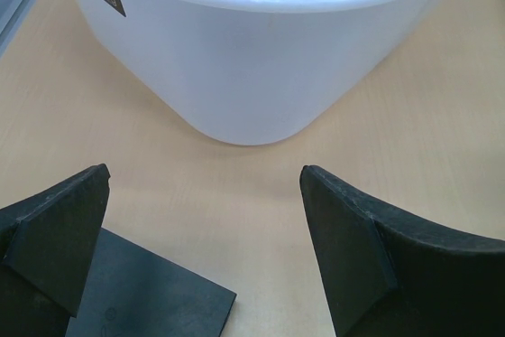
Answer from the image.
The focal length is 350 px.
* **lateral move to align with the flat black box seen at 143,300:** Left 32 millimetres.
